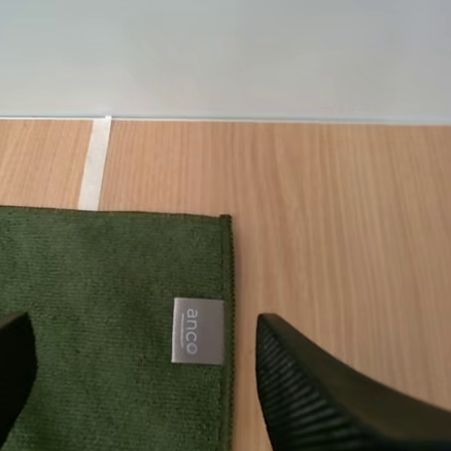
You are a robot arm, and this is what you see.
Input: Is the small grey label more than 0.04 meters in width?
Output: No.
